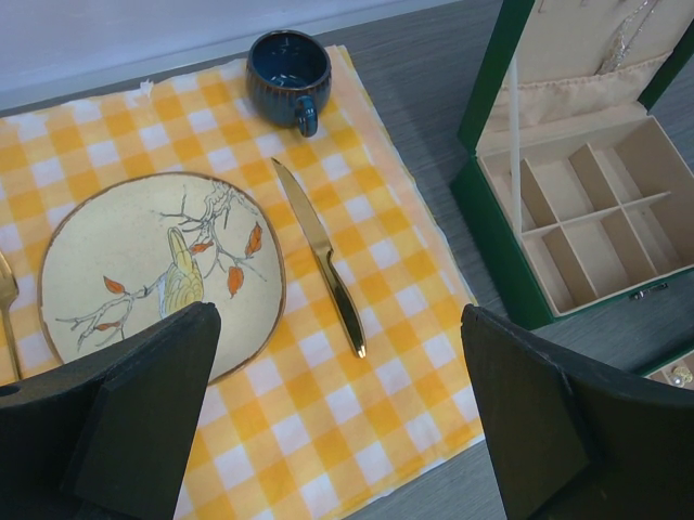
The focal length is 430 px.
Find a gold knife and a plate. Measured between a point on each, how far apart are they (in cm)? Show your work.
Gold knife: at (311, 226), depth ≈ 41.2 cm
Plate: at (159, 243), depth ≈ 37.6 cm
Difference across the image ≈ 13.3 cm
Depth difference = 41.2 - 37.6 = 3.6 cm
Distance = sqrt(difference across the image^2 + depth difference^2) = sqrt(13.3^2 + 3.6^2) = 13.8 cm
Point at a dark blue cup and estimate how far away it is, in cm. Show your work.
Pixel: (287, 65)
Edges: (272, 120), (304, 34)
Apparent size = sqrt((304 - 272)^2 + (120 - 34)^2) = 92 px
Actual size ≈ 9.0 cm
Distance from the camera = focal length * actual size / apparent size = 430 * 9.0 / 92 = 42.1 cm
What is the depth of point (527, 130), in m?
0.424
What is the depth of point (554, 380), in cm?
8.5
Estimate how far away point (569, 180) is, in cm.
47.9
